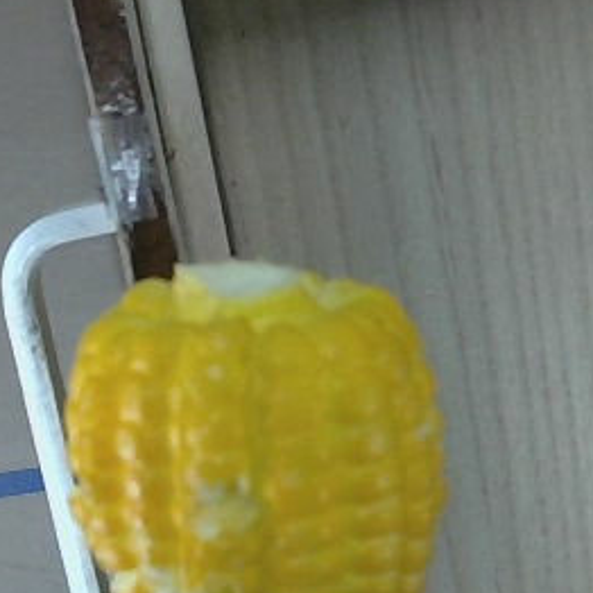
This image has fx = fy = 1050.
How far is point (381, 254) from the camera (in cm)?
27.3
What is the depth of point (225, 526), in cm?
11.9
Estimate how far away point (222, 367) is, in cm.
12.1
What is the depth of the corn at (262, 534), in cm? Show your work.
Actual size ≈ 4.2 cm
Edge pixels: (90, 545), (436, 523)
Apparent size = √((436 - 90)² + (545 - 523)²) = 347 px
Depth = focal length · actual size / apparent size = 1050 · 4.2 / 347 = 12.7 cm
